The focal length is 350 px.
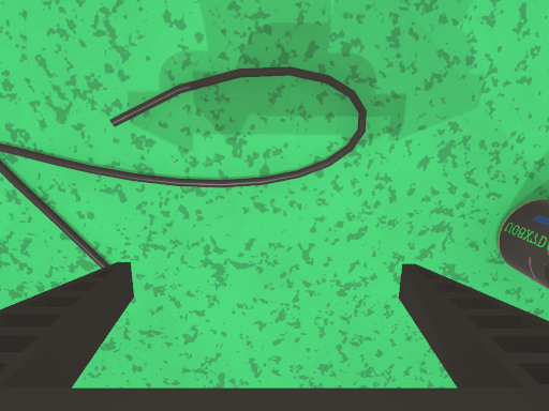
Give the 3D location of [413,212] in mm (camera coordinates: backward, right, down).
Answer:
(-237, 95, 5)

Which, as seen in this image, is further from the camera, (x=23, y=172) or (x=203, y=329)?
(x=203, y=329)

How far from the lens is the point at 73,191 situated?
0.740 feet

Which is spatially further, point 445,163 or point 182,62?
point 445,163

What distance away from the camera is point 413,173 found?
23.1 centimetres

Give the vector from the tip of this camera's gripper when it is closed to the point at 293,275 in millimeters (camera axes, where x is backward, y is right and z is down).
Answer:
(-132, 16, 25)

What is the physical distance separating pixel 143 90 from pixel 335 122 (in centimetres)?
12.0

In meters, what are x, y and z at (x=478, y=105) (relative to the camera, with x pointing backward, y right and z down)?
(-0.221, 0.130, -0.064)

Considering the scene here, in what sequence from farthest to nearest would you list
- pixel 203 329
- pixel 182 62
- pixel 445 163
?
pixel 203 329, pixel 445 163, pixel 182 62

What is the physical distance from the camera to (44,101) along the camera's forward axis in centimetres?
21.1

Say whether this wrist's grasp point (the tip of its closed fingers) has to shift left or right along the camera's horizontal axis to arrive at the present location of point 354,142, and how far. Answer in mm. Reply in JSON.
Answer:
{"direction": "right", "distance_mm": 53}

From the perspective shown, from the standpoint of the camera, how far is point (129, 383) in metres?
0.263

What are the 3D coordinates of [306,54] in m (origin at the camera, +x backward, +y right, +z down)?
(-0.210, 0.019, -0.092)

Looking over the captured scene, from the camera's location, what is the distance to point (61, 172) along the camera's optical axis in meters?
0.222

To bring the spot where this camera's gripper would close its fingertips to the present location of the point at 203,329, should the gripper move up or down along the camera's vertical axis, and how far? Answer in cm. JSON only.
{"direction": "down", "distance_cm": 6.6}

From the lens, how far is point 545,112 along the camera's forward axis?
0.224 m

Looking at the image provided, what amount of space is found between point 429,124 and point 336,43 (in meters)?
0.079

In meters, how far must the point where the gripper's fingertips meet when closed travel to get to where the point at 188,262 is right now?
0.140

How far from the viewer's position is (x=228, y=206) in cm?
23.2

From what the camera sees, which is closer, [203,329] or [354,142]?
[354,142]

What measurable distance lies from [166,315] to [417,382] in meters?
0.200

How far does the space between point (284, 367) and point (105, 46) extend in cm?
25.0

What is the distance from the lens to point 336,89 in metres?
0.213

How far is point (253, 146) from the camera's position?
223 millimetres

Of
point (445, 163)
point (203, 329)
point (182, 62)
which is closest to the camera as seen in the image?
point (182, 62)

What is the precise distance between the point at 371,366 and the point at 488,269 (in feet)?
0.370

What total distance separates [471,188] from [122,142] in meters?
0.231
